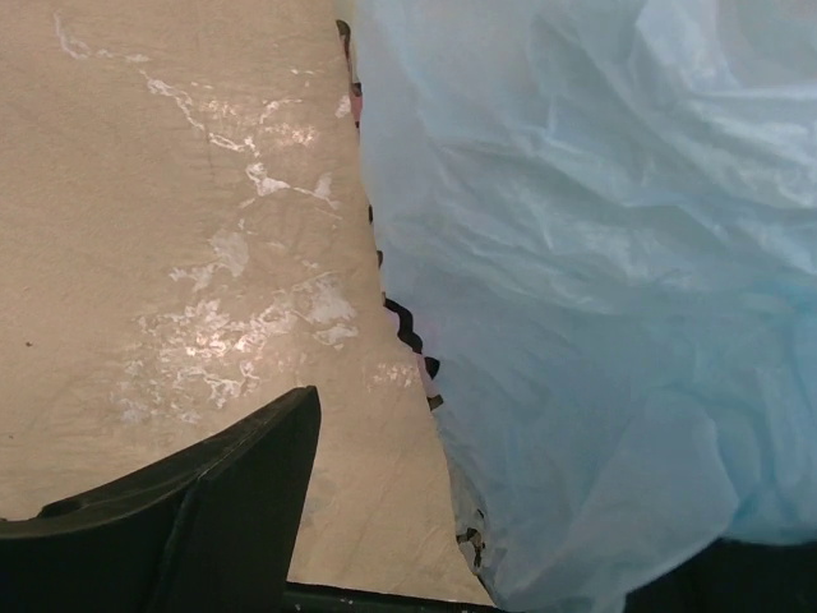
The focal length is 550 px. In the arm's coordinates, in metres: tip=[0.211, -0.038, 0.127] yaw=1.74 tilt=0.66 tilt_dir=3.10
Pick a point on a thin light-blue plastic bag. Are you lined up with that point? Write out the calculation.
Thin light-blue plastic bag: pixel (681, 179)
Going straight down, the gripper lands at: (407, 318)
Offset right in the picture ~ 0.120 m
Offset up in the picture ~ 0.064 m
Picture right, in the arm's axes = (cos(yaw), sin(yaw)) = (cos(1.74), sin(1.74)) = (-0.168, 0.986)
Picture up, in the arm's axes = (-sin(yaw), cos(yaw)) = (-0.986, -0.168)
Move = offset right * picture right + offset up * picture up = 0.120 * (-0.168, 0.986) + 0.064 * (-0.986, -0.168) = (-0.083, 0.108) m
Target = tip + move = (0.211, -0.038) + (-0.083, 0.108) = (0.128, 0.070) m
Distance to move = sqrt((-0.083)**2 + 0.108**2) = 0.136 m
Lined up (within 0.02 m)? 0.136 >= 0.02, so no
